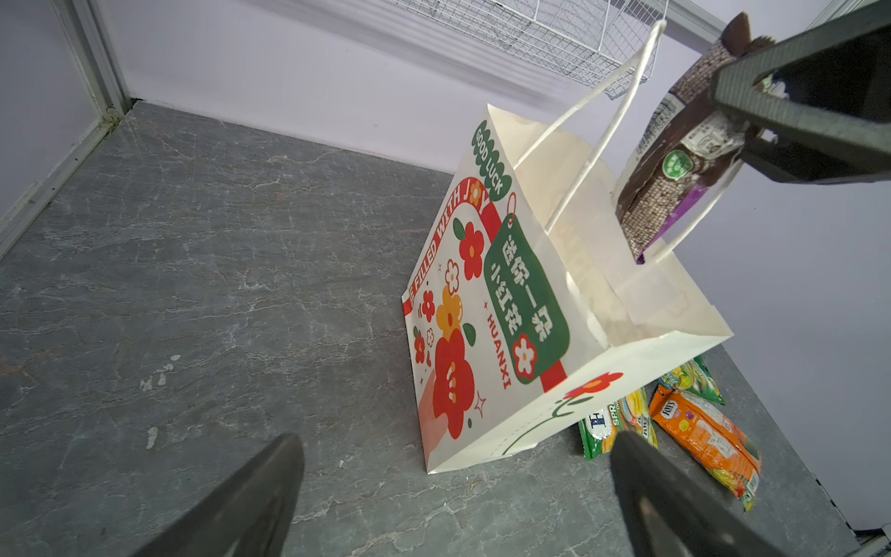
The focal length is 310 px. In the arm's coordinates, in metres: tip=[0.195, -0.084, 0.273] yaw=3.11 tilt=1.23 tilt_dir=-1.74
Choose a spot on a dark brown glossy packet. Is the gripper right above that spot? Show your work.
Dark brown glossy packet: pixel (675, 193)
Going straight down, the gripper lands at: (340, 540)
Error right in the image ~ 0.133 m
Error up in the image ~ 0.137 m
Image right, in the arm's axes = (cos(yaw), sin(yaw)) = (cos(3.11), sin(3.11)) = (-1.000, 0.032)
Image up, in the arm's axes = (-sin(yaw), cos(yaw)) = (-0.032, -1.000)
Move = error right * image right + error up * image up = 0.133 * (-1.000, 0.032) + 0.137 * (-0.032, -1.000) = (-0.137, -0.133) m
New position = tip + move = (0.195, -0.084) + (-0.137, -0.133) = (0.058, -0.217) m
Length of the move = sqrt((-0.137)**2 + (-0.133)**2) = 0.191 m
Lined up (within 0.02 m)? 0.191 >= 0.02, so no
